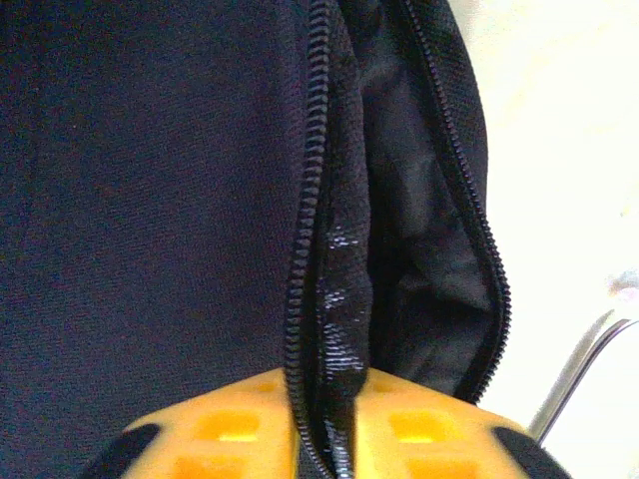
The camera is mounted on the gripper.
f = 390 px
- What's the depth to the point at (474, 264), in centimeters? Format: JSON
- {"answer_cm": 11.0}
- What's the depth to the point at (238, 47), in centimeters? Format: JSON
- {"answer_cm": 15.2}
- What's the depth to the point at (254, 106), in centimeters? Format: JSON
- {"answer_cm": 15.2}
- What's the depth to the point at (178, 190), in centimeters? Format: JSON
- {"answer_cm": 15.6}
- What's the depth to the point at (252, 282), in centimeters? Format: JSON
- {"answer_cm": 15.5}
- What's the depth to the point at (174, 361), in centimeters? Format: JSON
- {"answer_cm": 16.1}
